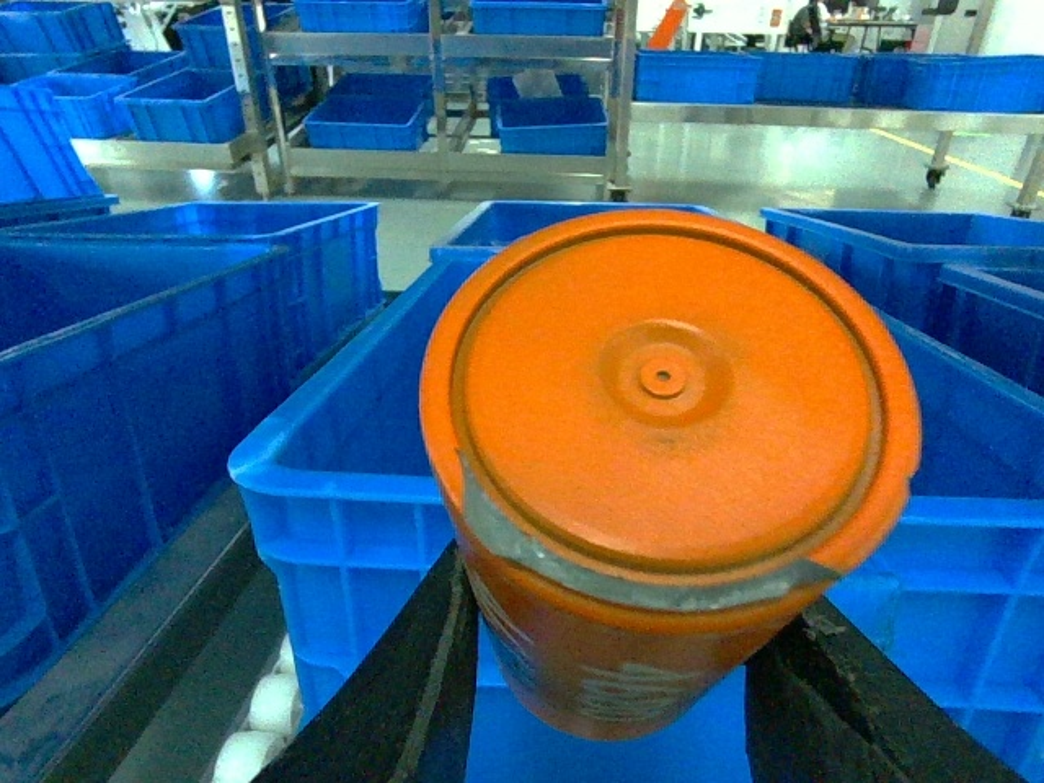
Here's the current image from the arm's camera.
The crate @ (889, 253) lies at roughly 62.6 centimetres from the camera.
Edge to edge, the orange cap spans 4.7 centimetres.
